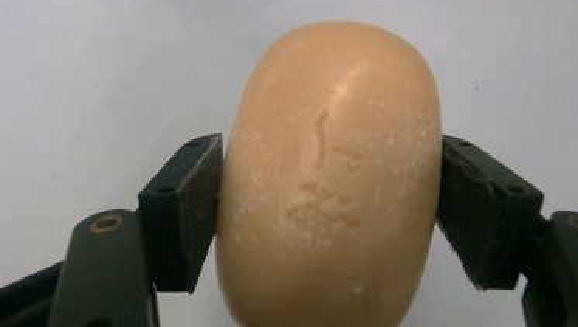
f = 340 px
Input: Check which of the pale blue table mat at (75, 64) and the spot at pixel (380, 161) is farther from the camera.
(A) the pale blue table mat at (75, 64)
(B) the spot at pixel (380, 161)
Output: (A)
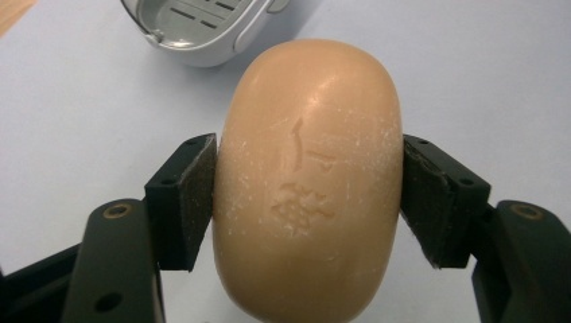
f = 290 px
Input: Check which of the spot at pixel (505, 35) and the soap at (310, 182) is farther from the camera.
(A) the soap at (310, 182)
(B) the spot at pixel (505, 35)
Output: (B)
